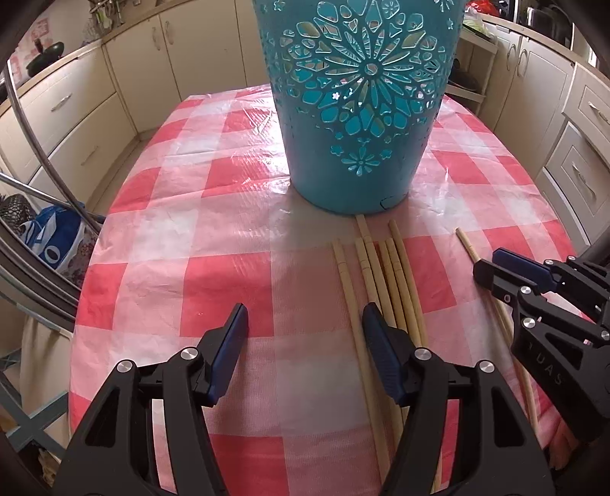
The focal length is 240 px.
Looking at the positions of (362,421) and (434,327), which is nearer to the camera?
(362,421)

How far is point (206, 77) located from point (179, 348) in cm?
123.6

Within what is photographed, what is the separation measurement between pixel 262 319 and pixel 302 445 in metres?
0.074

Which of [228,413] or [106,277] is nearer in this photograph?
[228,413]

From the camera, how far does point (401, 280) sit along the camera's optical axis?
0.135 meters

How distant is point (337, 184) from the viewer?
14.5cm

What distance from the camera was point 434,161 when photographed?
0.204 meters

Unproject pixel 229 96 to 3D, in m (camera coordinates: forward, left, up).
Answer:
(0.305, 0.118, 0.241)

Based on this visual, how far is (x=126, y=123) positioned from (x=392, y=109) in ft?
4.933

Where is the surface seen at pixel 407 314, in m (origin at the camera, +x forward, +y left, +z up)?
(0.124, -0.061, -0.039)

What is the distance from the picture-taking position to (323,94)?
94 millimetres

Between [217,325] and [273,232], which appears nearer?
[217,325]

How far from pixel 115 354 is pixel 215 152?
0.668ft

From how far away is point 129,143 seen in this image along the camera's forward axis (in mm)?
1001

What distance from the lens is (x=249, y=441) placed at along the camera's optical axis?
0.086m

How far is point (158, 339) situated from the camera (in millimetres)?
115

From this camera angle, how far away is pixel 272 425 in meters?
0.092

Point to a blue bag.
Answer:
[53,237]

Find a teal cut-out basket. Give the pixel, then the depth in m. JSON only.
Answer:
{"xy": [355, 107], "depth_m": 0.095}
